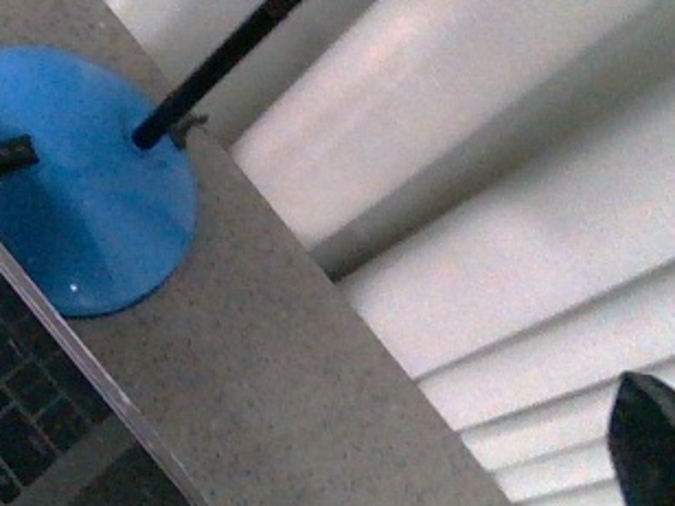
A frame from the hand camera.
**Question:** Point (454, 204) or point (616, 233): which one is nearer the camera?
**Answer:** point (616, 233)

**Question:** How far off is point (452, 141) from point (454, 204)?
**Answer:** 1.9 in

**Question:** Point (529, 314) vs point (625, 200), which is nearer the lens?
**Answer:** point (625, 200)

